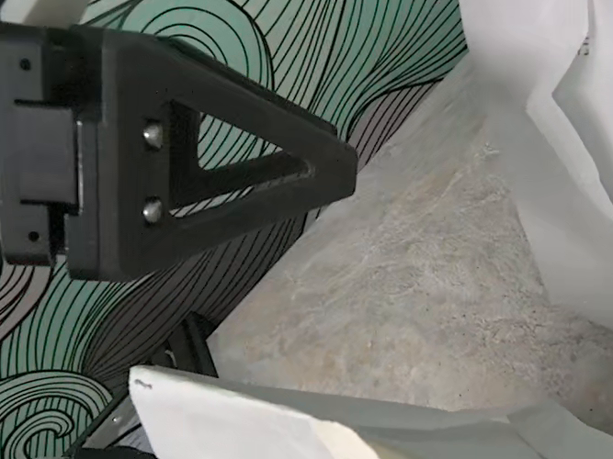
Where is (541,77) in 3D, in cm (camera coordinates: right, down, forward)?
(11.2, -6.6, 27.8)

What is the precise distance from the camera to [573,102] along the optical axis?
0.892 ft

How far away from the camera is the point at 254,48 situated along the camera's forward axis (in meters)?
0.644

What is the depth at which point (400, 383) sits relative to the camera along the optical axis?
0.467 m

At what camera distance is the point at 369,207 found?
612 millimetres

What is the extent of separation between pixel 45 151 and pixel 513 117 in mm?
222

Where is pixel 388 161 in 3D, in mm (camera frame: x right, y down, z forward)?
(90, -66, 638)

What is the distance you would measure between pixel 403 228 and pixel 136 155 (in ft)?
1.303

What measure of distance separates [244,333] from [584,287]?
1.201 feet

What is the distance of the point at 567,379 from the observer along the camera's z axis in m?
0.375

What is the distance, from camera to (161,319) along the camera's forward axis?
0.716m

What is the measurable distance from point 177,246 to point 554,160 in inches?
7.74

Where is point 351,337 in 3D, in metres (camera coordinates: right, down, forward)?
(0.043, 0.086, 0.529)

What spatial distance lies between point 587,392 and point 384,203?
0.936ft

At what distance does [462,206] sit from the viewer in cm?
52.6

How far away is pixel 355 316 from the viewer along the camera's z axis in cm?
54.0

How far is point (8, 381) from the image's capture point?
685 millimetres
